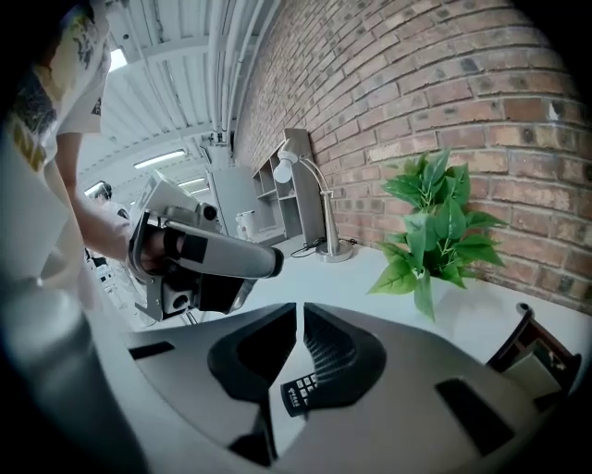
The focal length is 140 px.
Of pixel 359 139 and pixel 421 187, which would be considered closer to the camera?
pixel 421 187

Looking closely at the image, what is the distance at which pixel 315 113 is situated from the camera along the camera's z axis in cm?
54.1

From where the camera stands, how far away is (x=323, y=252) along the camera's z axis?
1.752 feet

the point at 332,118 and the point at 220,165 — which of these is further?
the point at 220,165

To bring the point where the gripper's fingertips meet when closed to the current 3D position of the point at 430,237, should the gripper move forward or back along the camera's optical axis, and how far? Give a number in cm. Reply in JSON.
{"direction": "forward", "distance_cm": 7.8}

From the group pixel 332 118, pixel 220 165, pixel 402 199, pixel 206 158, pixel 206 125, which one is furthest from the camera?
pixel 220 165

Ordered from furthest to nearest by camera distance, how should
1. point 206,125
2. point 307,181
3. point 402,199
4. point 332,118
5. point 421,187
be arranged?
point 206,125 > point 307,181 > point 332,118 > point 402,199 > point 421,187

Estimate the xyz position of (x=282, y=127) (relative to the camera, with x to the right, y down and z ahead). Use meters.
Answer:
(-0.118, -0.756, 0.835)

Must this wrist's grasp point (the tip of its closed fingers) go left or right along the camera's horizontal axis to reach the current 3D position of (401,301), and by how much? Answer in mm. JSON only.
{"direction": "right", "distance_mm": 236}

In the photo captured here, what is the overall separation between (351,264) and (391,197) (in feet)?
0.846

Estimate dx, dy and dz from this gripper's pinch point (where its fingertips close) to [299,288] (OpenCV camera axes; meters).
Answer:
(0.006, 0.102, 0.289)

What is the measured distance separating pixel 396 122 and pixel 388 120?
1.15 inches

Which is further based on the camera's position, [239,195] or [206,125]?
[206,125]

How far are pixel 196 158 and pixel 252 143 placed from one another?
339.9 cm

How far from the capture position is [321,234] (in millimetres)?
752

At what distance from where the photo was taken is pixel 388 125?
12.35 inches

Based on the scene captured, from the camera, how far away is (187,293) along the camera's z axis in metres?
0.118

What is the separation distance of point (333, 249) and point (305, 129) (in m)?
0.638

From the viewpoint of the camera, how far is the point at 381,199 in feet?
1.425

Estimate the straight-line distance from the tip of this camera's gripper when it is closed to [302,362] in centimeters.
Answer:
18.2

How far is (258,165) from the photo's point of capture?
157.0 centimetres

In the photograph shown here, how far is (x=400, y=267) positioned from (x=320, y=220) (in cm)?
56.2

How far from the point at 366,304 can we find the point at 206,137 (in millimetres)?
4236

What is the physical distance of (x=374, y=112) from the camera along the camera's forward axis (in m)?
0.331

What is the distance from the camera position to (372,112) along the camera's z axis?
0.336 metres

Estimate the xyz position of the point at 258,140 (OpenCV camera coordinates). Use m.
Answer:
(-0.445, -1.035, 1.323)

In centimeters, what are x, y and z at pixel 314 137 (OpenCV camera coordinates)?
(7.3, -49.1, 61.7)
